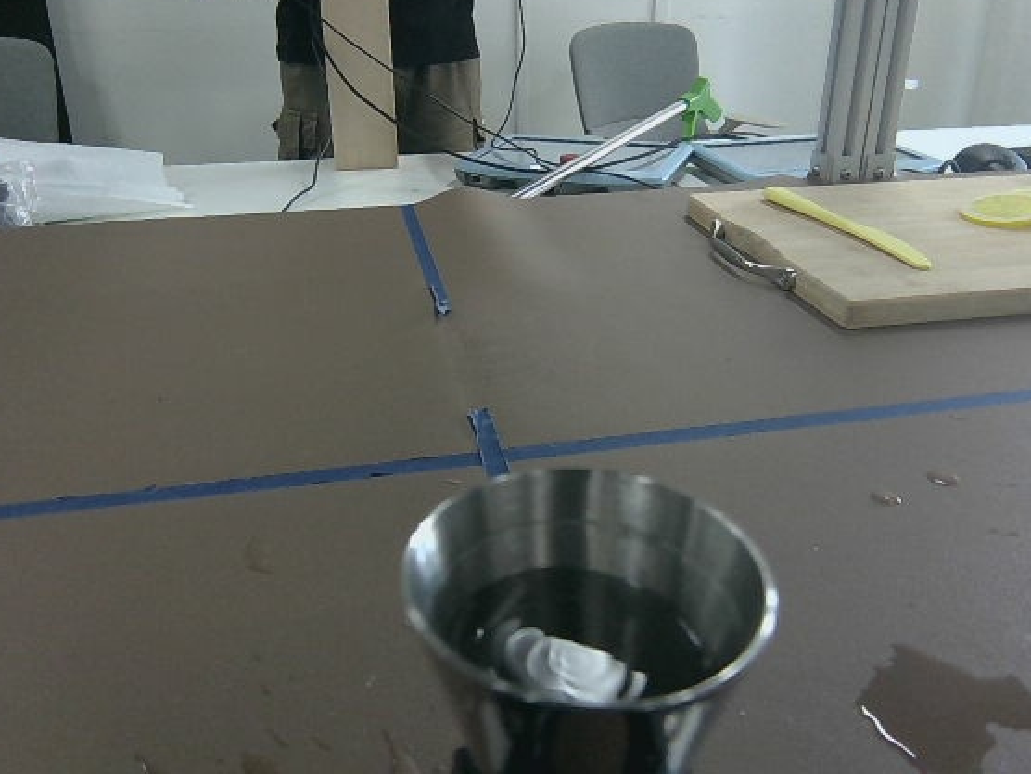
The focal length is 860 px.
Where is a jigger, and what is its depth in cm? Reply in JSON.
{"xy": [588, 607], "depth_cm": 21.5}
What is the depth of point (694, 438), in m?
0.37
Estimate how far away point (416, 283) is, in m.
0.55
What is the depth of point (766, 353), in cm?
44.7
